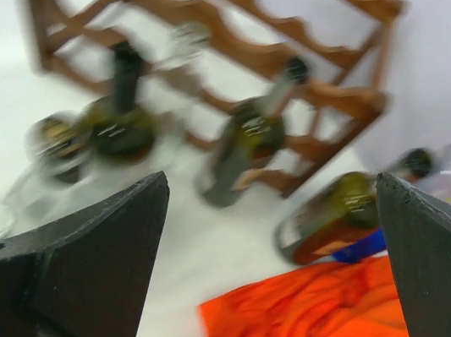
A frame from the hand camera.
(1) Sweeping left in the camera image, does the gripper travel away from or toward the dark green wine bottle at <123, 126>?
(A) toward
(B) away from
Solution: (A) toward
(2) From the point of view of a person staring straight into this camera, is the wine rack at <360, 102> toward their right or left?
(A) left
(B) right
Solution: (A) left
